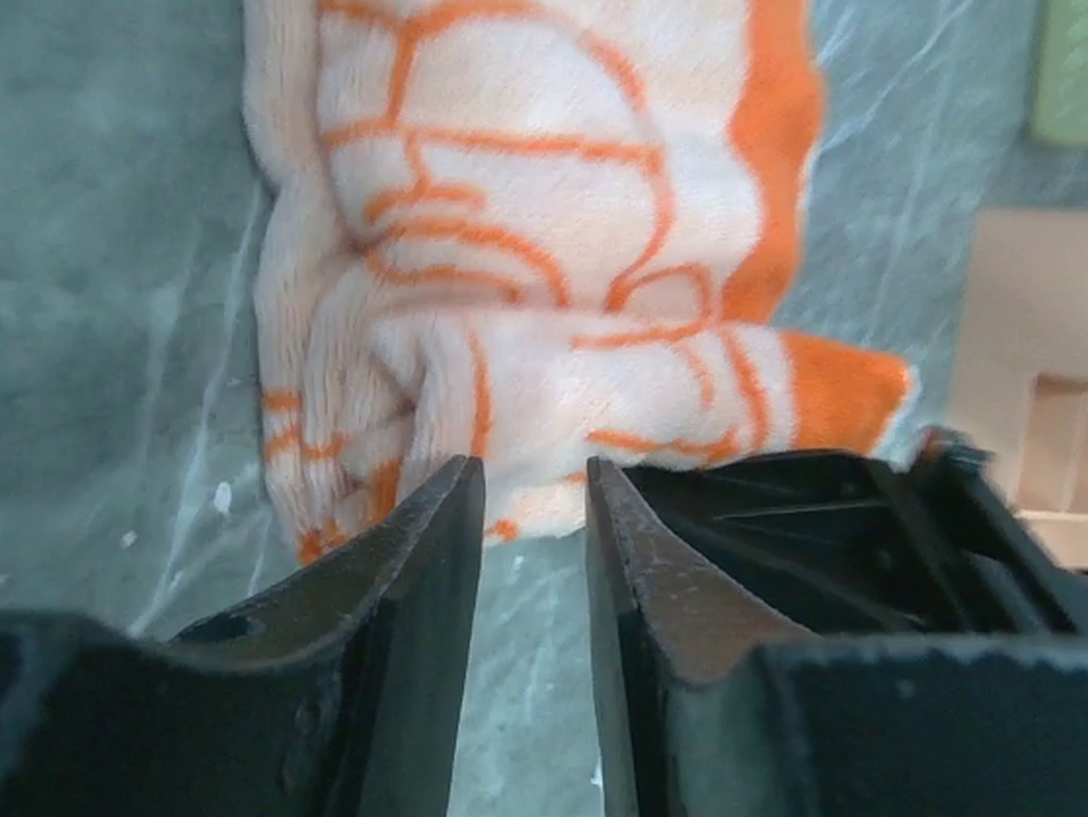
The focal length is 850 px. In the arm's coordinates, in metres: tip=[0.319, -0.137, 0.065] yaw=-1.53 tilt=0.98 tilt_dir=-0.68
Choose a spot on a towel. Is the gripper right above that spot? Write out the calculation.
Towel: pixel (535, 92)
Where the gripper would land: (428, 433)
Gap right in the image ≈ 0.036 m
Gap up in the image ≈ 0.070 m
Image right, in the arm's axes = (cos(yaw), sin(yaw)) = (cos(-1.53), sin(-1.53)) = (0.041, -0.999)
Image up, in the arm's axes = (-sin(yaw), cos(yaw)) = (0.999, 0.041)
Move = gap right × image right + gap up × image up = 0.036 × (0.041, -0.999) + 0.070 × (0.999, 0.041) = (0.071, -0.033) m
Target = tip + move = (0.319, -0.137) + (0.071, -0.033) = (0.390, -0.170) m
Length of the move = √(0.071² + (-0.033)²) = 0.078 m
Lined up (within 0.02 m)? 0.078 ≥ 0.02, so no
